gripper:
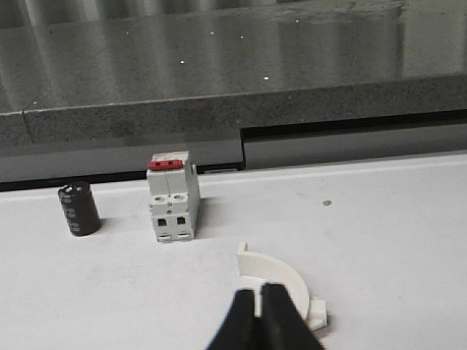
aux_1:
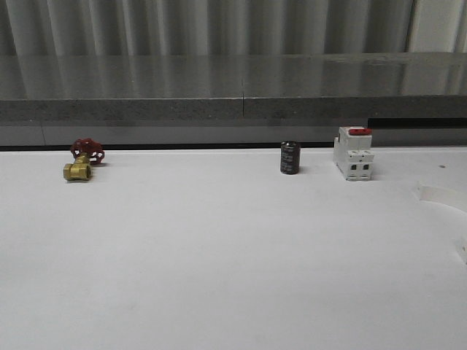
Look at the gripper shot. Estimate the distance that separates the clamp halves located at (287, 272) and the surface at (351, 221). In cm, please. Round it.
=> ~11 cm
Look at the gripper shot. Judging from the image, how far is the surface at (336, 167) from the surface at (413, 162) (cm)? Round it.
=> approx 8 cm
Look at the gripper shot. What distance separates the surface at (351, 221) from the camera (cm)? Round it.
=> 46 cm or so.
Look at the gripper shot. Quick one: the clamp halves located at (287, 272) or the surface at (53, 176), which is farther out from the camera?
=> The surface at (53, 176) is the farther one.
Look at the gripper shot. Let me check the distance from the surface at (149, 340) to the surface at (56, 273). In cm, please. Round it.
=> Approximately 13 cm.
